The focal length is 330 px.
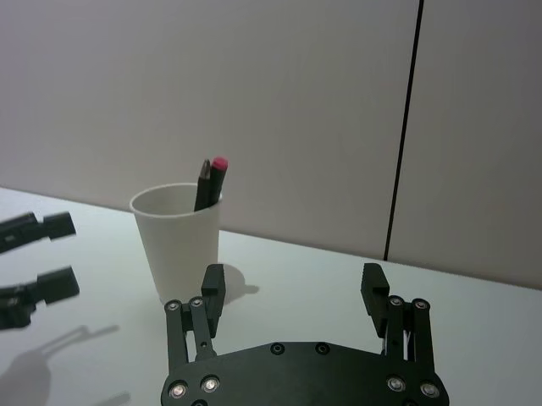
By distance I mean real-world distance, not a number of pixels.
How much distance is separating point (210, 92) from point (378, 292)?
0.36 meters

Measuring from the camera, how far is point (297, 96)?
0.40 metres

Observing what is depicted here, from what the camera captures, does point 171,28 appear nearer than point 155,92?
Yes

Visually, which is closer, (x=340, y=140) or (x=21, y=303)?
(x=21, y=303)

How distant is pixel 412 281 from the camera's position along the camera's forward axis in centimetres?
38.7

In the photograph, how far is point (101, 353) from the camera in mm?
289

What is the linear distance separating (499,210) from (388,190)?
0.12 metres

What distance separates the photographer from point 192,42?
1.375 feet

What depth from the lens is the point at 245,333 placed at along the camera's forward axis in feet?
1.03

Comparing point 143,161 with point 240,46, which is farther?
point 143,161

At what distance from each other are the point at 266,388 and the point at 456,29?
0.36 metres

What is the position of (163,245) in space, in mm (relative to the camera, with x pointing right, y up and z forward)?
(-98, -38, 298)

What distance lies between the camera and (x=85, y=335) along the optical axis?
1.013ft

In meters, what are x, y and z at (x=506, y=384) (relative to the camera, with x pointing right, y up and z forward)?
(0.190, -0.147, 0.267)

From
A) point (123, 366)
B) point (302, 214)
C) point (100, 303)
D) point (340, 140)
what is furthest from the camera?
point (302, 214)

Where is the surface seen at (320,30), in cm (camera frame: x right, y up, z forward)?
(5.2, 18.8, 36.0)

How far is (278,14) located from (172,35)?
14.7 cm

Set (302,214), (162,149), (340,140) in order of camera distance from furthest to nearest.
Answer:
(162,149) → (302,214) → (340,140)

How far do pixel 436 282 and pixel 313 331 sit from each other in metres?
0.17

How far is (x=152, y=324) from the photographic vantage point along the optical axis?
0.32 metres

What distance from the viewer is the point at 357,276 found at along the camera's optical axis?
0.40 metres

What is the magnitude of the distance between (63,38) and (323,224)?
1.550 feet

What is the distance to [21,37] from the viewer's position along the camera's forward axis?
0.52 metres
